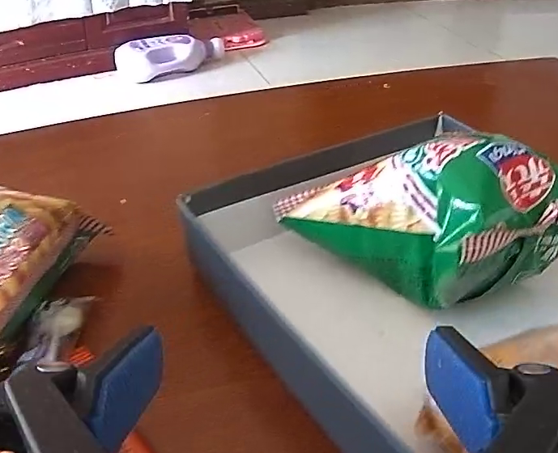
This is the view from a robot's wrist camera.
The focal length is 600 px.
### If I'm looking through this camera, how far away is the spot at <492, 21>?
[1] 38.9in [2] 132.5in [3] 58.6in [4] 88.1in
[4] 88.1in

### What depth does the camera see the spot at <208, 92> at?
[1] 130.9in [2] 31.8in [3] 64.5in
[3] 64.5in

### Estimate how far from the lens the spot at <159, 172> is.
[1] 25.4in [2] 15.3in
[2] 15.3in

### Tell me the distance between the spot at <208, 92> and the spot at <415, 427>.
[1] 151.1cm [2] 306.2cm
[1] 151.1cm

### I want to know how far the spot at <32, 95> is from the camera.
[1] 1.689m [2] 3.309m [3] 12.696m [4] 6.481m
[1] 1.689m

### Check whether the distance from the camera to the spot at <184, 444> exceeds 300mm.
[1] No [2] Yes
[1] No

